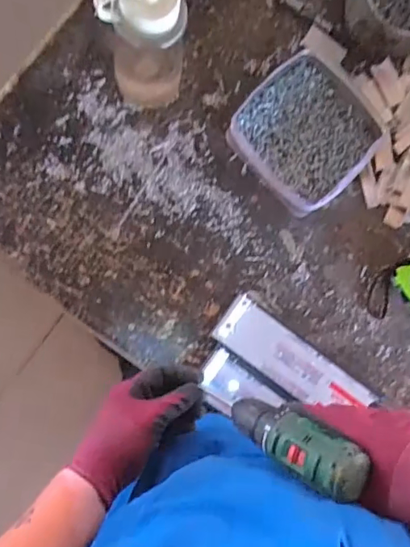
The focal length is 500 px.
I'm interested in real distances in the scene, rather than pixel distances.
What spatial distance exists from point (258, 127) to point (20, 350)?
0.877m

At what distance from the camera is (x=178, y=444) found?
0.549 meters

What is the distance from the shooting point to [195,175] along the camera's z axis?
0.759 meters

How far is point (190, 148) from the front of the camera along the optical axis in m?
0.763

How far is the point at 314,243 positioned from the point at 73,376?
0.875 meters

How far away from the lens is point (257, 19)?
0.801 meters

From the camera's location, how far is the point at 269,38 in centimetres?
80.1

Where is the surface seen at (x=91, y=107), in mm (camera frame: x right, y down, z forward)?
(-166, -242, 759)

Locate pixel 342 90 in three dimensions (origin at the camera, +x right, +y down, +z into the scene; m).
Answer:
(0.209, -0.276, 0.771)

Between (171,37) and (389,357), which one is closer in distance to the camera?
(171,37)

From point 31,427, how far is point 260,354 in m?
0.853

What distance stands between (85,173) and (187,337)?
28.2cm

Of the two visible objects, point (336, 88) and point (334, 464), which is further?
point (336, 88)

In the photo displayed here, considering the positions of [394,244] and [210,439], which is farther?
[394,244]

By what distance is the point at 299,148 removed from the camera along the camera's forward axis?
0.763 meters

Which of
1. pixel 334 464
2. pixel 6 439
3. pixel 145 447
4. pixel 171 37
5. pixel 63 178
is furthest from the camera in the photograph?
pixel 6 439

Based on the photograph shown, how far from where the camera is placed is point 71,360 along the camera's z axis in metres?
1.372

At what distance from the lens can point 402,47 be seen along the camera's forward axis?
774mm

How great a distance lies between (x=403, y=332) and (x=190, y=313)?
334 mm

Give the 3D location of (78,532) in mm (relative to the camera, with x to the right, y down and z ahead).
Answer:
(-120, 246, 458)

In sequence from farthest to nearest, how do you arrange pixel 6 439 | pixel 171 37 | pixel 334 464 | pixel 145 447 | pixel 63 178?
1. pixel 6 439
2. pixel 63 178
3. pixel 171 37
4. pixel 145 447
5. pixel 334 464

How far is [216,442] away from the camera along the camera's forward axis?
0.559 metres

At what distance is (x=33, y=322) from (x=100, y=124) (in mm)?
713
